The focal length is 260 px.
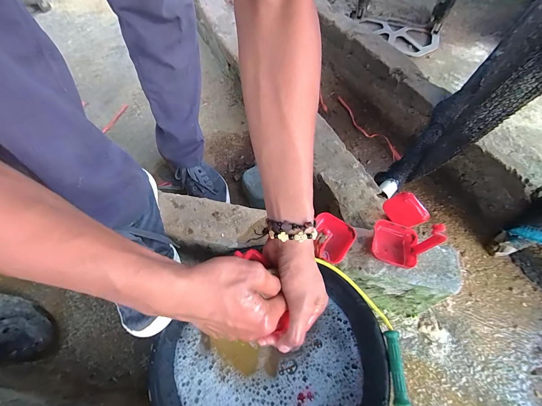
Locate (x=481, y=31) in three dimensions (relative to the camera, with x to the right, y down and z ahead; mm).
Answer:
(987, -806, 1241)

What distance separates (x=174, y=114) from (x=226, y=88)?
0.42 metres

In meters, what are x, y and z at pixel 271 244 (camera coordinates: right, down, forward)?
(0.000, 0.047, 0.299)

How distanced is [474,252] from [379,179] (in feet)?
1.07

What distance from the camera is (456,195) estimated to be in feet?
2.38

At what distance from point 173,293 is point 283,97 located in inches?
7.56

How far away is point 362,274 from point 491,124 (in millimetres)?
328

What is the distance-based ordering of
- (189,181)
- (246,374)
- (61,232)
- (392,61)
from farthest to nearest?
(392,61) → (189,181) → (246,374) → (61,232)

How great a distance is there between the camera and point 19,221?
17.7cm

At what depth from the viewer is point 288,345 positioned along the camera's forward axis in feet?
0.87

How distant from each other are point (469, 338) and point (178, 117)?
79.0 cm

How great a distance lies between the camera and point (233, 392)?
348 millimetres

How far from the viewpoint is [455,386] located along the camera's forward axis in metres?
0.51

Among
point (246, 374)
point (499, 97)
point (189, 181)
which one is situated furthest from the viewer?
point (189, 181)

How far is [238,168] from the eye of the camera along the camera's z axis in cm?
78.0

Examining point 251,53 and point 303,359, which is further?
point 303,359

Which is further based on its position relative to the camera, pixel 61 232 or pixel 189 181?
pixel 189 181

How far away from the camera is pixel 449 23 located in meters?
1.28

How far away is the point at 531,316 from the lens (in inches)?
22.80

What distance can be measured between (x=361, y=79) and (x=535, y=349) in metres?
0.85

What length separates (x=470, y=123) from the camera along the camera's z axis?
0.47 metres

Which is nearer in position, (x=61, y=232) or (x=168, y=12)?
(x=61, y=232)

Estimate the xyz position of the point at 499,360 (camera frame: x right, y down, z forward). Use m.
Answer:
(0.458, 0.317, 0.531)
